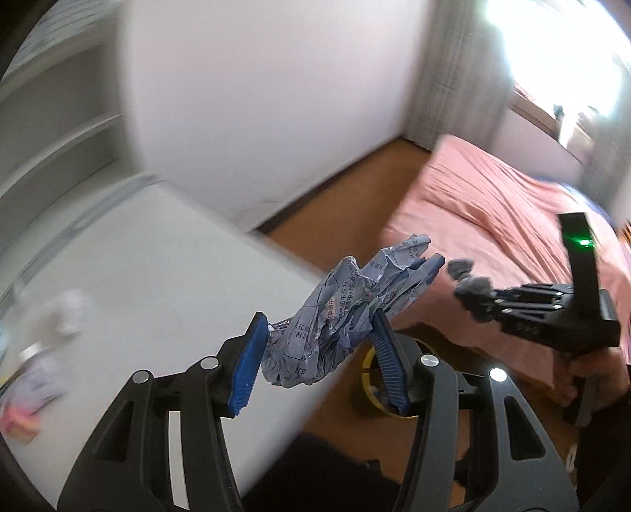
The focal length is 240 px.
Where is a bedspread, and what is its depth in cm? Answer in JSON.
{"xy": [492, 220], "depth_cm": 81.5}
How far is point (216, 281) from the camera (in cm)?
22.2
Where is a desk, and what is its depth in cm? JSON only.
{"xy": [138, 256], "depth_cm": 22.5}
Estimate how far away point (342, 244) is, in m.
1.21
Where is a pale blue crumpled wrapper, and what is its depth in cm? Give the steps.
Location: (338, 315)
Edge pixels: (322, 279), (369, 334)
Apparent size = sqrt((369 - 322)**2 + (334 - 279)**2) = 72 px
True size ~ 3.8 cm
Depth = focal length * true size / apparent size = 240 * 3.8 / 72 = 12.7 cm
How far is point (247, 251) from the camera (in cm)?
25.1
